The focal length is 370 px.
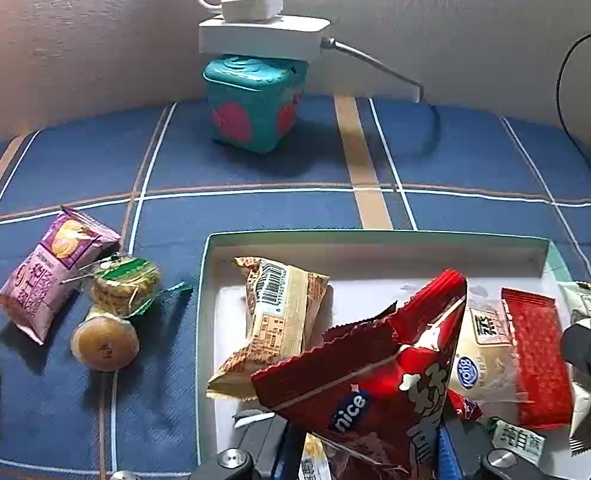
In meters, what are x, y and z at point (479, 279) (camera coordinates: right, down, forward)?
(0.152, 0.030, 0.276)

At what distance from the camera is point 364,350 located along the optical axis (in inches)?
3.34

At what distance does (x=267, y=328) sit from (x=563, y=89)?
53.1 centimetres

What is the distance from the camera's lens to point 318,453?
0.171 m

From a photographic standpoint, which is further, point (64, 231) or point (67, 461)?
point (64, 231)

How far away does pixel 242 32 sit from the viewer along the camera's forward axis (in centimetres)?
28.7

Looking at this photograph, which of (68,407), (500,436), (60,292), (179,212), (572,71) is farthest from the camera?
(572,71)

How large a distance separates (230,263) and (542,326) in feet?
0.823

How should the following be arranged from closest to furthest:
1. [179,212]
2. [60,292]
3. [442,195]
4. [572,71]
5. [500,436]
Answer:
[500,436], [60,292], [179,212], [442,195], [572,71]

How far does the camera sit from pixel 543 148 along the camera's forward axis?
16.55 inches

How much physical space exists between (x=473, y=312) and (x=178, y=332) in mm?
197

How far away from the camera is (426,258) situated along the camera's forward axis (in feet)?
0.920

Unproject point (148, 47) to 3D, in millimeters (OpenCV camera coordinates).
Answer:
(-171, -218, 350)

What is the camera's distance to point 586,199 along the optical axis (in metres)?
0.367

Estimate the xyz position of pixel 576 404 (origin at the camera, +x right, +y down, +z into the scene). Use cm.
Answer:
(12.5, 7.1, 11.7)

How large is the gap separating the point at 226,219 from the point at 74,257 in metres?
0.128

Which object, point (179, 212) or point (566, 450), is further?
point (179, 212)

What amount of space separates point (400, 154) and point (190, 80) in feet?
0.834

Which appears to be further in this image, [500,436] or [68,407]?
[68,407]

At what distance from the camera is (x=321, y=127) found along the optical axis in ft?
1.265

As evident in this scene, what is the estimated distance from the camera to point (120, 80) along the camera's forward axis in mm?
374

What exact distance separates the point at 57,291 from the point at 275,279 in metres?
0.169

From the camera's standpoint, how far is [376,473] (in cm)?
8.9
